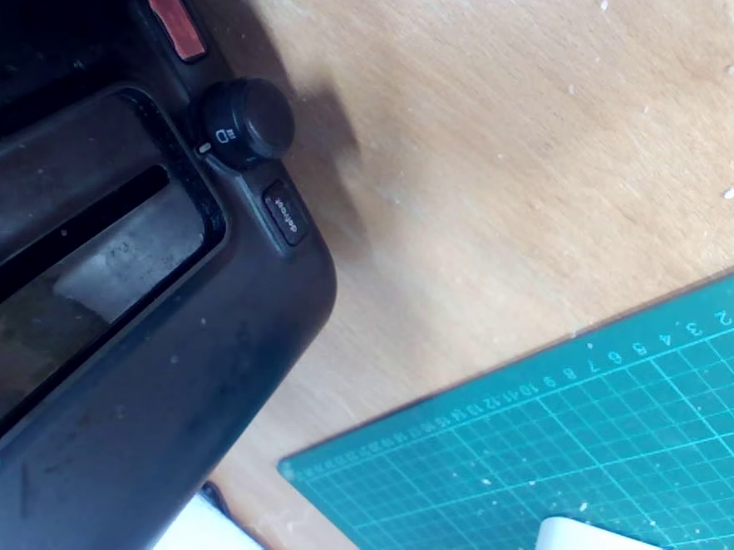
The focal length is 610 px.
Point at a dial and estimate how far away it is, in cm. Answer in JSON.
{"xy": [248, 123], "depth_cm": 25.3}
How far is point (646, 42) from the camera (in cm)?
23.9
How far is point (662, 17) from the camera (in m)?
0.232
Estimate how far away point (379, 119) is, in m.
0.308
